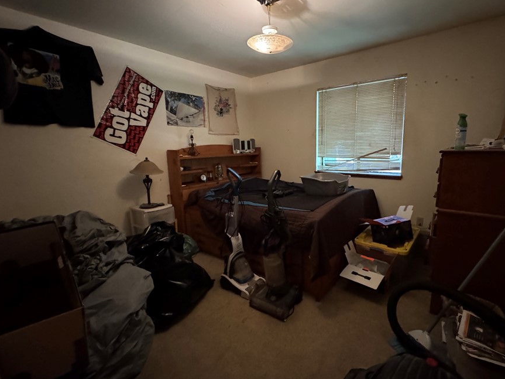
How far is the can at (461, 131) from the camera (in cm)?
161.3
